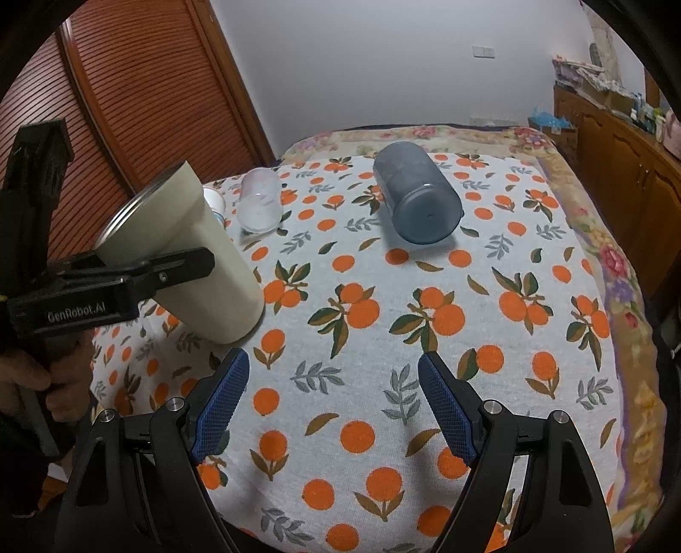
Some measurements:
Work out how far the spot at pixel <335, 355> is from the spot at pixel <361, 166>. In centimeters, please.

29.5

Find out if the spot at pixel <361, 166> is farther than 80 centimeters from the camera
Reply YES or NO.

NO

What's the camera depth reading for the spot at pixel <365, 478> (centimeters)?

12.1

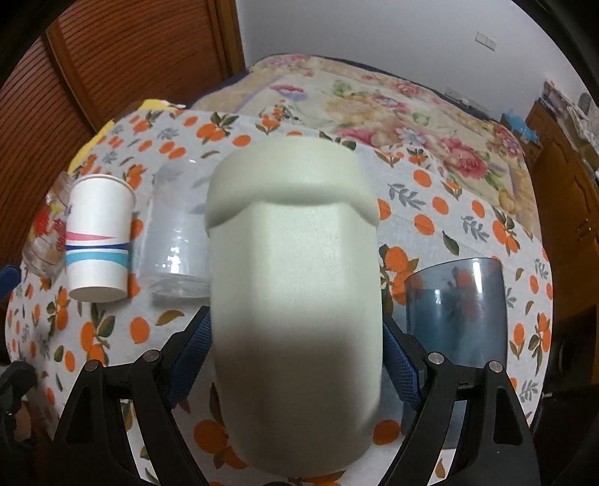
Work out how far the spot at pixel <395, 287> is from the spot at pixel <469, 229>. In centimeters, please.

10.4

Find out if the spot at pixel <469, 229> is farther than 7 centimeters from the camera
Reply YES or NO.

YES

What's the camera depth reading for the spot at pixel <470, 263> (centimeters)?

9.0

